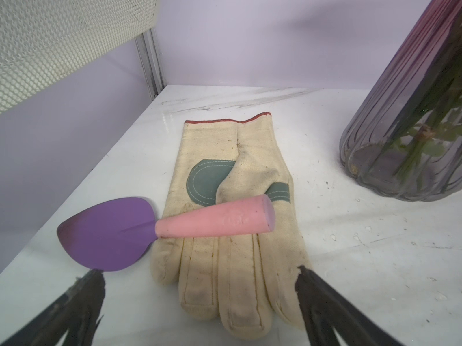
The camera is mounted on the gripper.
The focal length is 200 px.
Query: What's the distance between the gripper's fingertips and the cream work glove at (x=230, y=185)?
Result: 0.115 meters
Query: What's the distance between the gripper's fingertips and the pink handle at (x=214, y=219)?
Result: 0.060 meters
